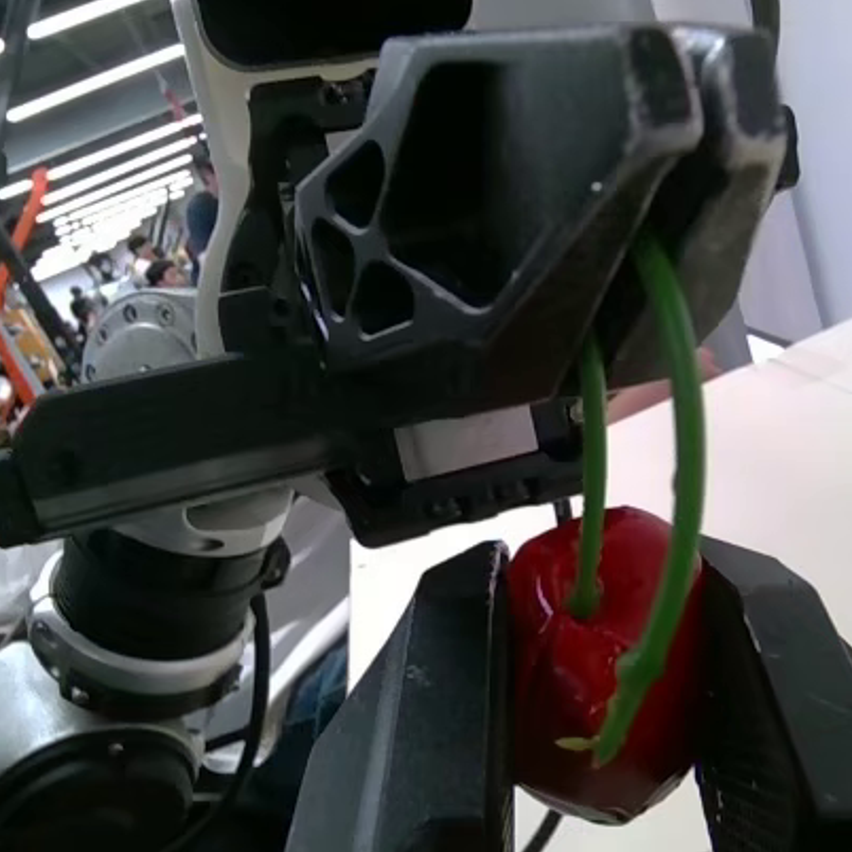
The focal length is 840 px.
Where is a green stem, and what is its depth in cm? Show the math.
Position in the image: (583, 602)
Opposite edges: (582, 618), (598, 351)
Apparent size = √((598 − 582)² + (618 − 351)²) = 267 px
True size ≈ 2.4 cm
Distance = focal length × true size / apparent size = 840 × 2.4 / 267 = 7.6 cm
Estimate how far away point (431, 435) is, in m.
0.12
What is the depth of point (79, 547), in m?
0.24
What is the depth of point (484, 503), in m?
0.12
